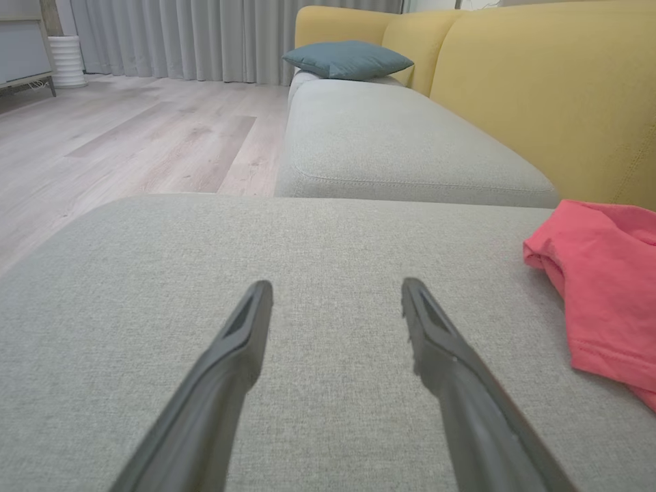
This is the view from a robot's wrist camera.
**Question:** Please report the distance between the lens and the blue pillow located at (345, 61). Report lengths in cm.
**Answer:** 152.2 cm.

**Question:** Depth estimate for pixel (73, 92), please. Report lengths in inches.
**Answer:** About 99.5 in from the camera.

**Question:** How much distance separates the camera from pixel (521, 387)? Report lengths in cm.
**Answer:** Around 20.0 cm.

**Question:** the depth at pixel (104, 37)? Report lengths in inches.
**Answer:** Maybe 123.6 in.

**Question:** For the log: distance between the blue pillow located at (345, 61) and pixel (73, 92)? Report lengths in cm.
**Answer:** About 226.1 cm, straight-line.

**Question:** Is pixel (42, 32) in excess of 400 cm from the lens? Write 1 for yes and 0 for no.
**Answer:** 0

